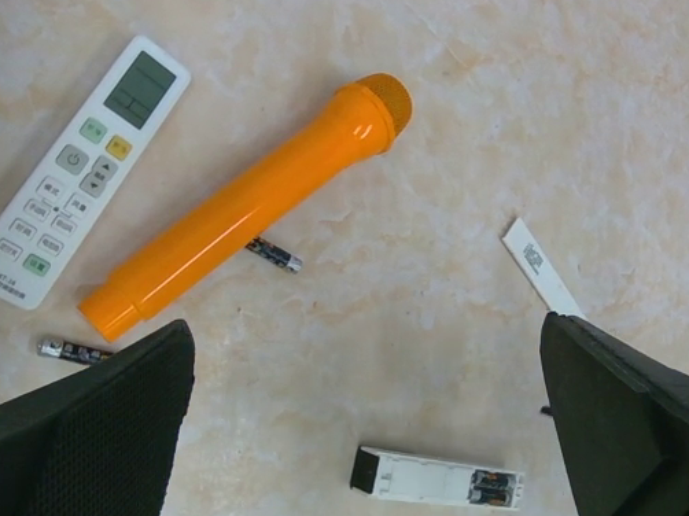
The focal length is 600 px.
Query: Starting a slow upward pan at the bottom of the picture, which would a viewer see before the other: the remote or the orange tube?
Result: the remote
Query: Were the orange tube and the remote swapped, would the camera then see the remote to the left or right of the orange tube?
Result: right
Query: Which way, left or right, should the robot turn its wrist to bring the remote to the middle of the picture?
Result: left
